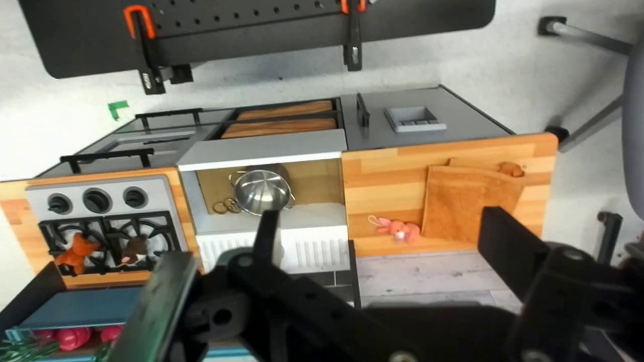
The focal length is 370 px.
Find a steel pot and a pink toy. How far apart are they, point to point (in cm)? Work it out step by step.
Steel pot: pixel (262, 194), depth ≈ 80.6 cm
Pink toy: pixel (405, 230), depth ≈ 73.6 cm
Gap in the image plane ≈ 30.4 cm
Depth gap = 80.6 - 73.6 = 7.0 cm
Total distance = √(gap in the image plane² + depth gap²) = √(30.4² + 7.0²) = 31.2 cm
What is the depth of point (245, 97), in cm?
123.7
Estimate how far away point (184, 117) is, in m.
1.189
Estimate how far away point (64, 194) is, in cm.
73.1
